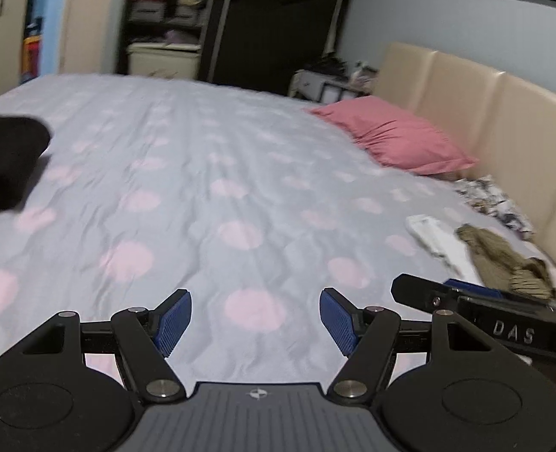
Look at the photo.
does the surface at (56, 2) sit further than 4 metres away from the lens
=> Nope
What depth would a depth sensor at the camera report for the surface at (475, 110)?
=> ~1.13 metres
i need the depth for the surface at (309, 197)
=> ~0.67 metres
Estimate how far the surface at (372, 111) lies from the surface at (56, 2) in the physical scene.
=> ~3.38 metres
